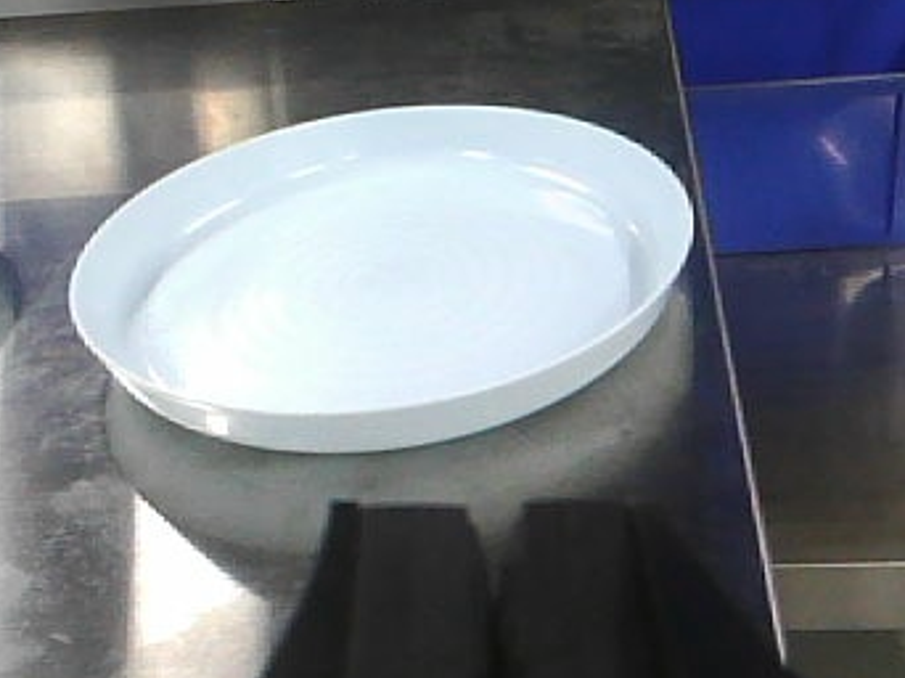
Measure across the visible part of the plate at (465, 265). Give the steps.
Real size ≈ 17.4 cm
Edge pixels: (80, 330), (691, 228)
Size in pixels = √((691 - 80)² + (330 - 228)²) = 619 px
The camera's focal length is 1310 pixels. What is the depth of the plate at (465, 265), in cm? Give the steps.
Depth = focal length × real size / size in pixels = 1310 × 17.4 / 619 = 36.8 cm
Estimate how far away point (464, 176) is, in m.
0.45
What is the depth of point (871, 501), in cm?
88.8
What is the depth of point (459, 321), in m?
0.38
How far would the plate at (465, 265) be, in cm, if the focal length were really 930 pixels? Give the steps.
Depth = focal length × real size / size in pixels = 930 × 17.4 / 619 = 26.1 cm
